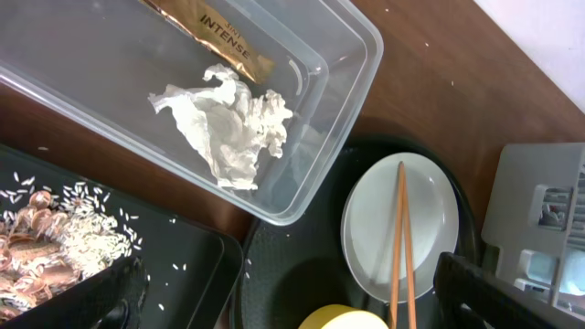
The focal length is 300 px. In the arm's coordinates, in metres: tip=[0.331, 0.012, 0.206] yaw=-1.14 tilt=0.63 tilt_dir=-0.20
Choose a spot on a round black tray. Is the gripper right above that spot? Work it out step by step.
Round black tray: at (297, 280)
Spot straight below the gripper: (205, 206)
Error right in the picture ≈ 0.102 m
Error up in the picture ≈ -0.085 m
Picture right, in the arm's axes = (cos(yaw), sin(yaw)) = (cos(-1.14), sin(-1.14)) = (0.418, -0.909)
Picture up, in the arm's axes = (-sin(yaw), cos(yaw)) = (0.909, 0.418)
Move = error right × picture right + error up × picture up = 0.102 × (0.418, -0.909) + (-0.085) × (0.909, 0.418) = (-0.035, -0.128) m
Target = tip + move = (0.331, 0.012) + (-0.035, -0.128) = (0.296, -0.116) m
Length of the move = √((-0.035)² + (-0.128)²) = 0.133 m
Lined up (within 0.02 m)? 0.133 ≥ 0.02, so no
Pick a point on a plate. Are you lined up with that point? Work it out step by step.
Plate: at (368, 219)
Spot straight below the gripper: (205, 206)
Error right in the picture ≈ 0.197 m
Error up in the picture ≈ -0.022 m
Picture right, in the arm's axes = (cos(yaw), sin(yaw)) = (cos(-1.14), sin(-1.14)) = (0.418, -0.909)
Picture up, in the arm's axes = (-sin(yaw), cos(yaw)) = (0.909, 0.418)
Move = error right × picture right + error up × picture up = 0.197 × (0.418, -0.909) + (-0.022) × (0.909, 0.418) = (0.062, -0.188) m
Target = tip + move = (0.331, 0.012) + (0.062, -0.188) = (0.393, -0.176) m
Length of the move = √(0.062² + (-0.188)²) = 0.198 m
Lined up (within 0.02 m)? 0.198 ≥ 0.02, so no
